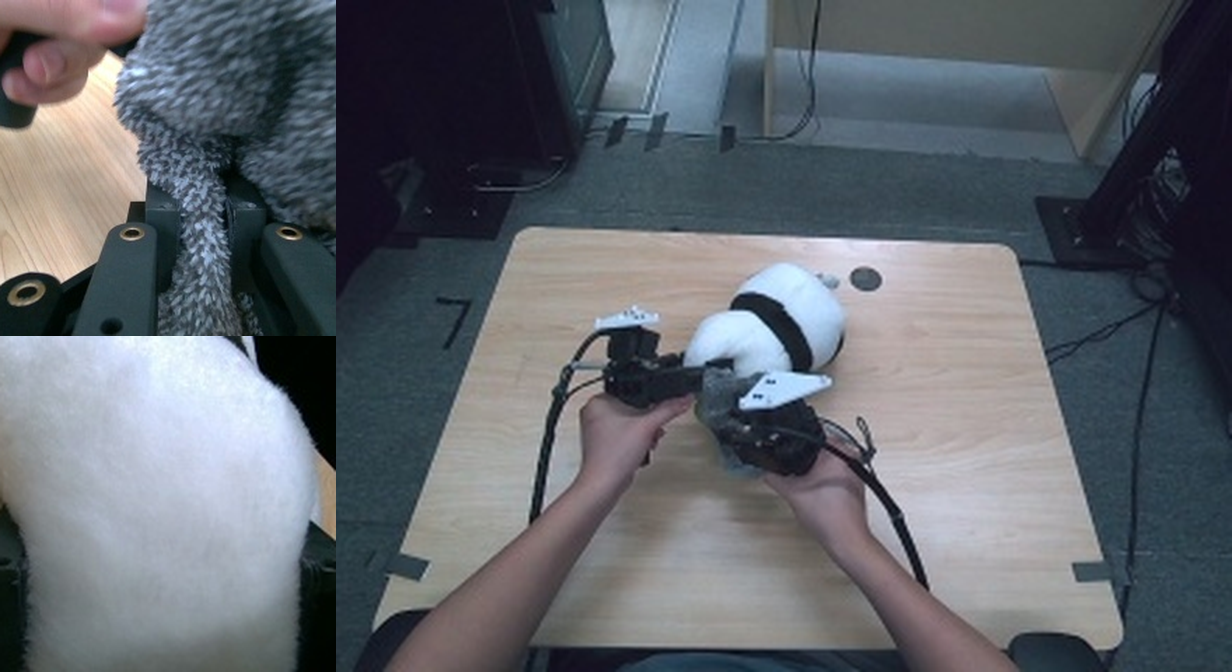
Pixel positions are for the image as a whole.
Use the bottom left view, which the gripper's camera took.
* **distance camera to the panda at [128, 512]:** 7.7 cm
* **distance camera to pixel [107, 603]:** 7.6 cm
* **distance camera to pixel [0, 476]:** 8.0 cm
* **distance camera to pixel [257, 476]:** 8.2 cm
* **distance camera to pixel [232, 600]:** 7.9 cm
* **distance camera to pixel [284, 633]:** 8.2 cm
